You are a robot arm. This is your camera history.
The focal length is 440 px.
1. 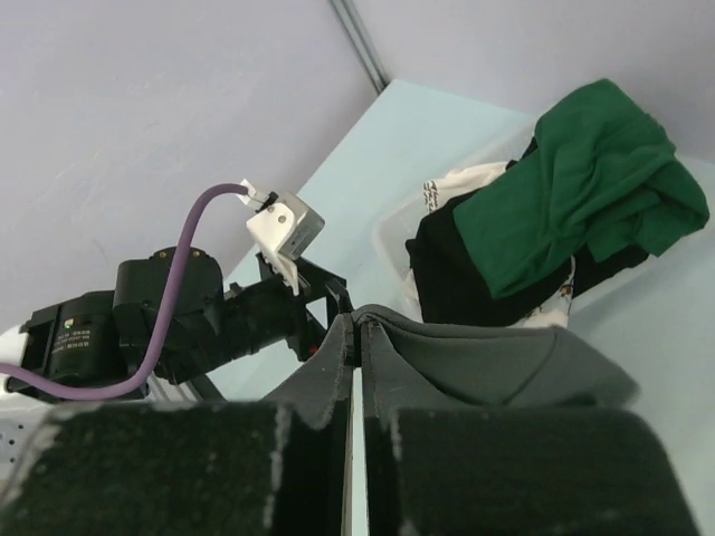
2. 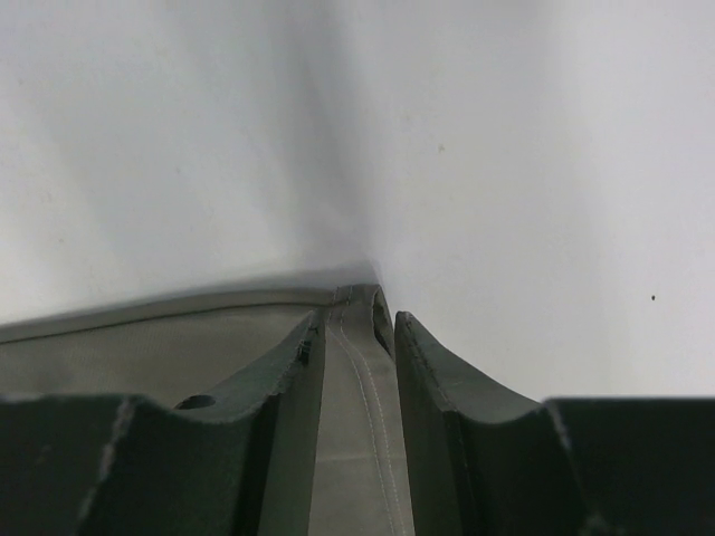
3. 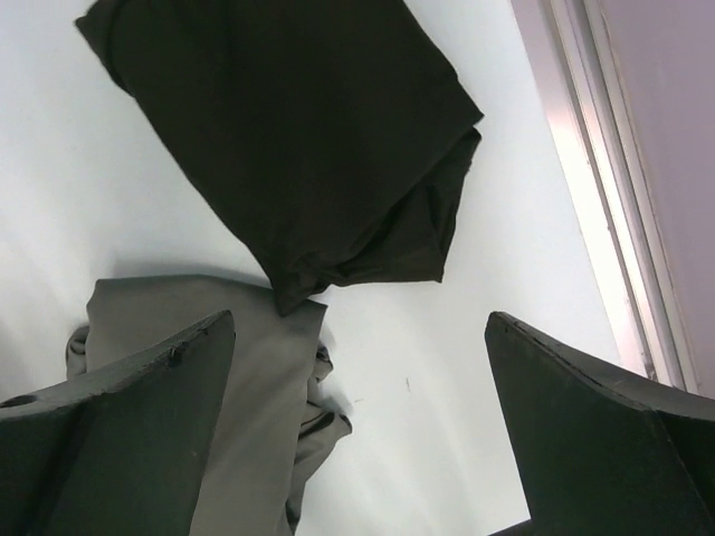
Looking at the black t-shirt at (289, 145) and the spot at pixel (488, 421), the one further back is the spot at pixel (488, 421).
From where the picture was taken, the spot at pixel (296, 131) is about 25.9 centimeters away.
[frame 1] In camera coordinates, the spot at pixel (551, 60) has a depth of 61.5 centimeters.
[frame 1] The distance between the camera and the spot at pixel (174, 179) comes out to 76.7 centimeters.
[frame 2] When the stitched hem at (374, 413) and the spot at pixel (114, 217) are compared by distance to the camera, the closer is the spot at pixel (114, 217).
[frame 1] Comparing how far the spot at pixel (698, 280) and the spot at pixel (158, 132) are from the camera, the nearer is the spot at pixel (698, 280).
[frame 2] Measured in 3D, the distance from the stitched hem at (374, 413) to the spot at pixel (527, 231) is 10.8 centimeters.
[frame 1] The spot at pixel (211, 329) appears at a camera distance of 31.4 centimeters.
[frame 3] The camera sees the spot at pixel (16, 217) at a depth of 29.8 centimeters.
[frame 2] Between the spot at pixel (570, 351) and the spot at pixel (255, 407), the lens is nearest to the spot at pixel (255, 407).
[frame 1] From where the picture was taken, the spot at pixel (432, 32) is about 73.2 centimeters away.
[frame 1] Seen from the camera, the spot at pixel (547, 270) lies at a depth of 45.2 centimeters.
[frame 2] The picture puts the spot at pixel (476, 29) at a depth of 14.8 centimeters.
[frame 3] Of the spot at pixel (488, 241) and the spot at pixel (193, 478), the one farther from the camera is the spot at pixel (488, 241).
